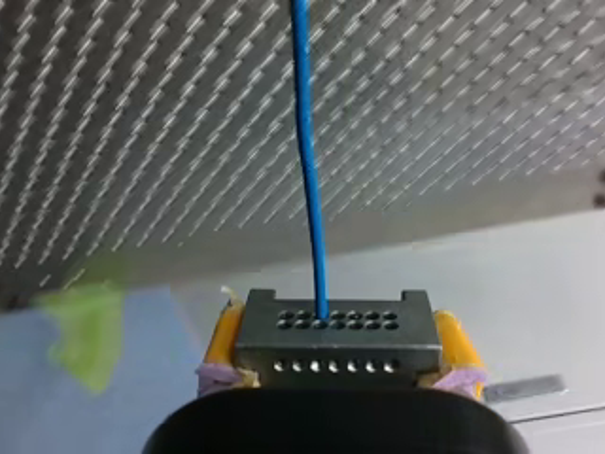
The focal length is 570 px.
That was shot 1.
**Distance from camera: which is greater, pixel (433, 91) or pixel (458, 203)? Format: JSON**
{"result": "pixel (458, 203)"}

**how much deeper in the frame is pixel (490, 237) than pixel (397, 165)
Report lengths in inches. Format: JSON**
{"result_in": 3.7}

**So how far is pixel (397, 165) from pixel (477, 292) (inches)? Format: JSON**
{"result_in": 9.4}

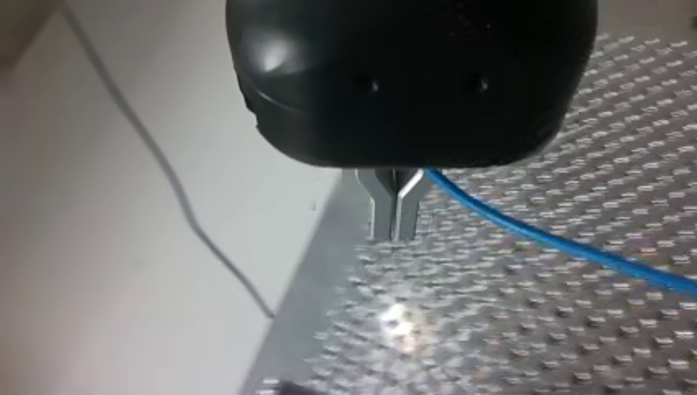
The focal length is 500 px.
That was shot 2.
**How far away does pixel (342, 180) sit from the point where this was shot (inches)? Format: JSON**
{"result_in": 18.2}

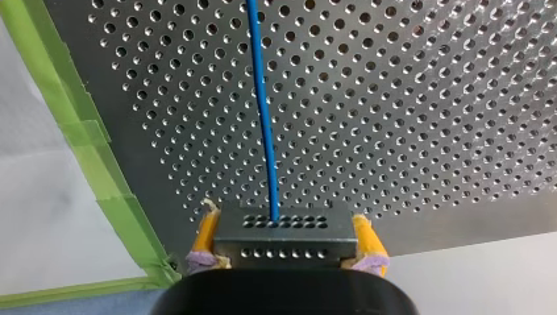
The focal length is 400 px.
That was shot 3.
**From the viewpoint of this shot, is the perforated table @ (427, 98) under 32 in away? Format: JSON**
{"result": true}

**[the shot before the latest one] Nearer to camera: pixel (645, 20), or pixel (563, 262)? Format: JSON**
{"result": "pixel (563, 262)"}

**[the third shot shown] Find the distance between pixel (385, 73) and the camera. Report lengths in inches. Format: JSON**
{"result_in": 13.6}

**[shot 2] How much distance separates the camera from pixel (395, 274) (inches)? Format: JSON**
{"result_in": 15.9}

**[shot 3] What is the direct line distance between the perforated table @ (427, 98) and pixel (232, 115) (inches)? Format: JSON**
{"result_in": 6.9}

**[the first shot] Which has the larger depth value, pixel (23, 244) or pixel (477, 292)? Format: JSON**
{"result": "pixel (477, 292)"}

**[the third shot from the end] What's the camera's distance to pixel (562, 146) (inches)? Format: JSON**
{"result_in": 15.6}

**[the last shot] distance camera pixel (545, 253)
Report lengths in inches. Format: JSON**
{"result_in": 18.1}

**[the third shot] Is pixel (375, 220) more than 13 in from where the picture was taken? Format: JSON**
{"result": true}

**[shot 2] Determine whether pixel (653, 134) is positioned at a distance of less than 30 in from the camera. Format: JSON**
{"result": true}

